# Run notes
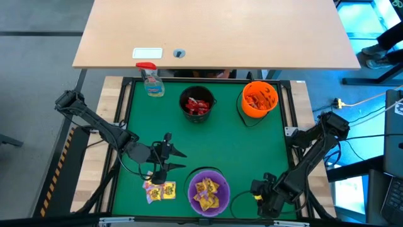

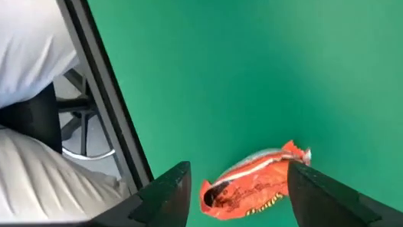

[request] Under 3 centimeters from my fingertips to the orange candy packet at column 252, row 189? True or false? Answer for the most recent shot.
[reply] False
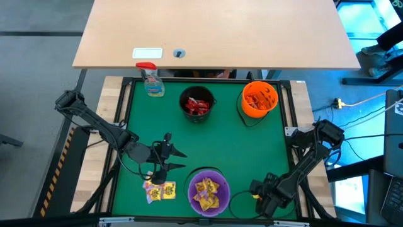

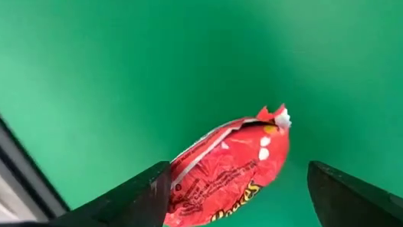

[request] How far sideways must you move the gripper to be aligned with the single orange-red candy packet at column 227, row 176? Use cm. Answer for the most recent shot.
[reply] Best guess: 0.7 centimeters left.
